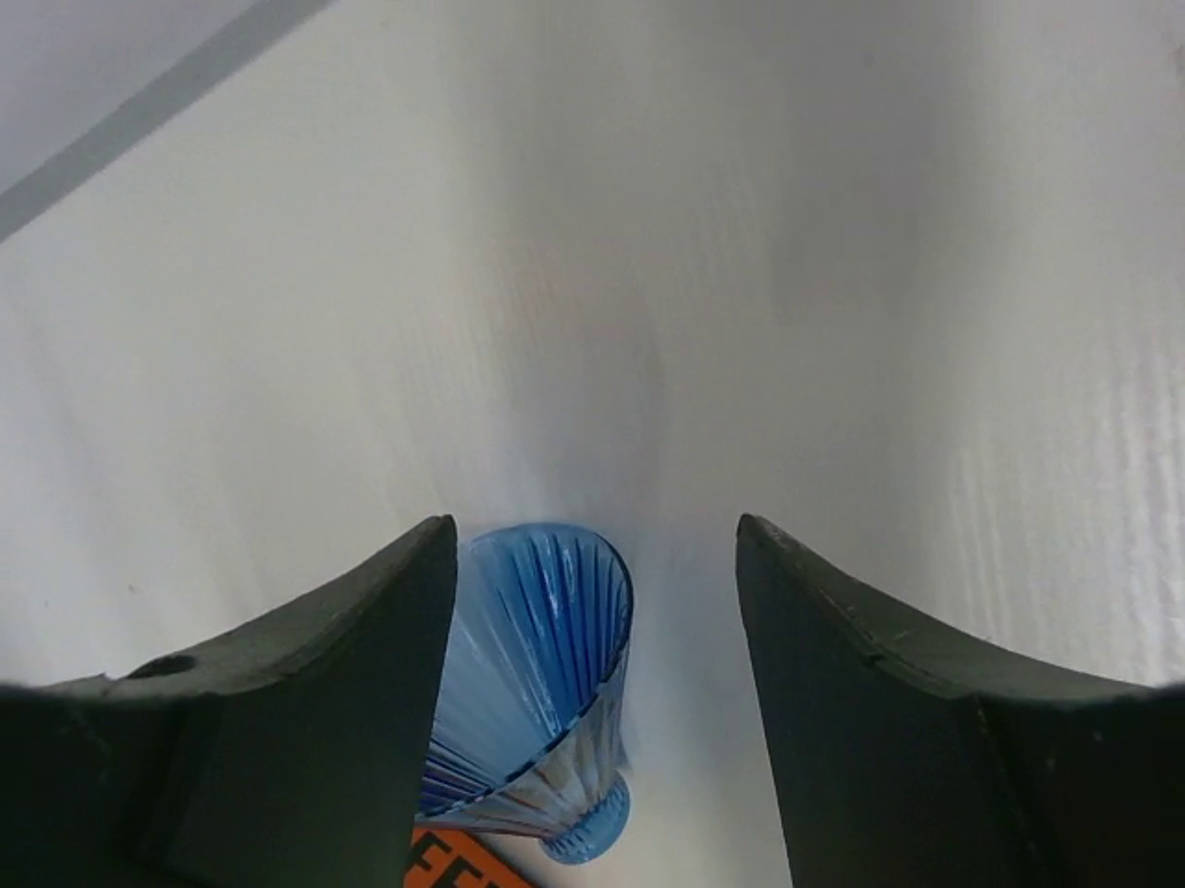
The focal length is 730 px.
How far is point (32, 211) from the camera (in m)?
0.318
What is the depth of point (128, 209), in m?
0.286
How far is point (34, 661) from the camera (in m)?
0.455
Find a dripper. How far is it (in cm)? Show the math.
Location: (528, 694)
Endpoints: (518, 834), (568, 526)
Span in the image = sqrt((568 - 518)**2 + (834 - 526)**2) = 312 px
Actual span ~ 8.8 cm
Depth = focal length * actual span / span in the image = 730 * 8.8 / 312 = 20.6 cm
